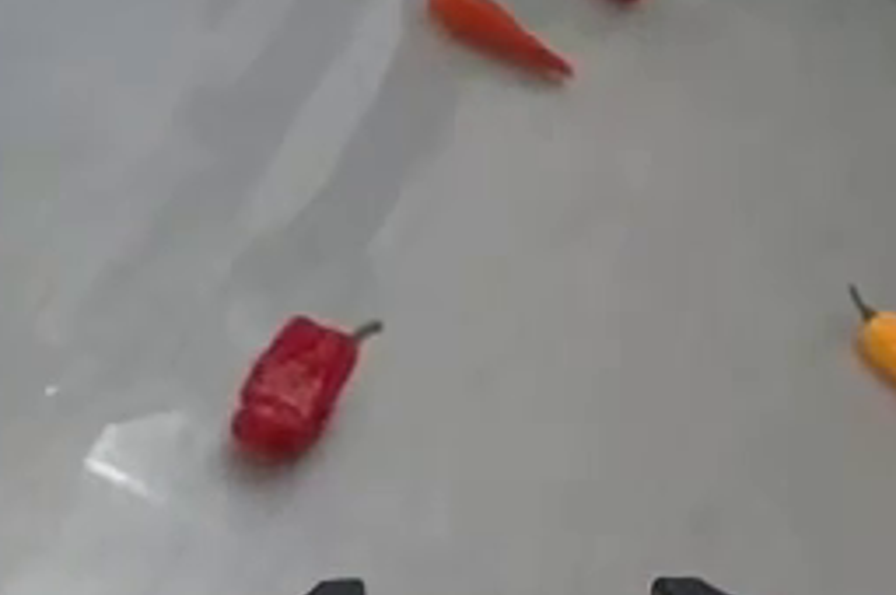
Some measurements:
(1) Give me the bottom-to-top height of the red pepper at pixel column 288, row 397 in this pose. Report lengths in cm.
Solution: 2.1
